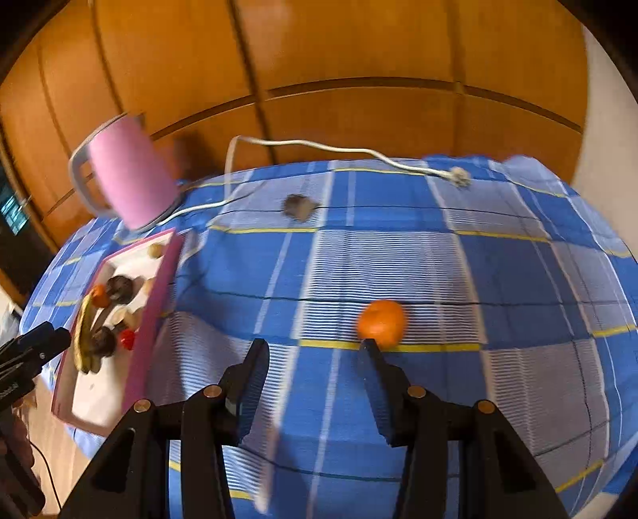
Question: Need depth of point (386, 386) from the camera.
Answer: 8.1 centimeters

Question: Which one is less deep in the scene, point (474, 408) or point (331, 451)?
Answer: point (474, 408)

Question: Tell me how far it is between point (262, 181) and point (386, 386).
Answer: 43.5 centimeters

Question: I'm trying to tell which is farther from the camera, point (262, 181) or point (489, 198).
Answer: point (262, 181)

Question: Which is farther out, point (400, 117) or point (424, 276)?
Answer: point (400, 117)

